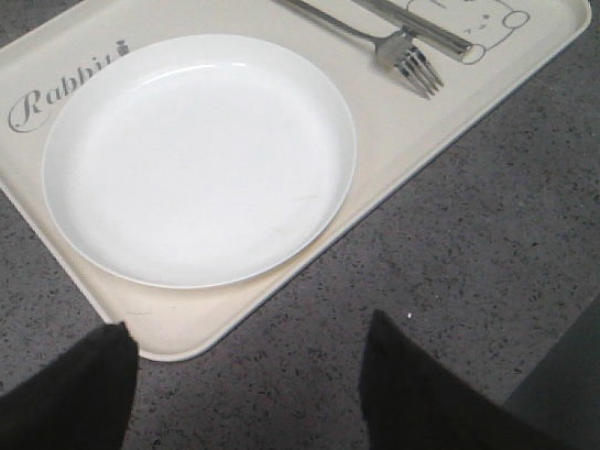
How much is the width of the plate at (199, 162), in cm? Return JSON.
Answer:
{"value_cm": 18.4}
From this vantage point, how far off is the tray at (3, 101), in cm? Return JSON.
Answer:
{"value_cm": 37.6}
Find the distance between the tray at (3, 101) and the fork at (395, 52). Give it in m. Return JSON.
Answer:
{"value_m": 0.268}
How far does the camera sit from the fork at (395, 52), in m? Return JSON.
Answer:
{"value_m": 0.356}
